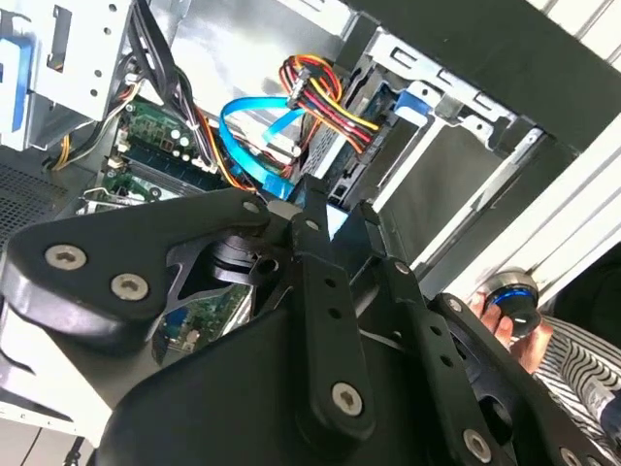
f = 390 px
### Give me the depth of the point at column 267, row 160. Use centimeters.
~31.2 centimeters

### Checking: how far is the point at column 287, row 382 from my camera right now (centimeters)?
~7.0 centimeters

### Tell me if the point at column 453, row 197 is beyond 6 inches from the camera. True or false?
true

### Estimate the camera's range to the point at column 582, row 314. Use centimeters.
~74.7 centimeters

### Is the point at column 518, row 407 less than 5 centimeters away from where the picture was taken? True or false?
false

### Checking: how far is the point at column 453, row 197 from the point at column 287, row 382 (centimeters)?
~22.9 centimeters

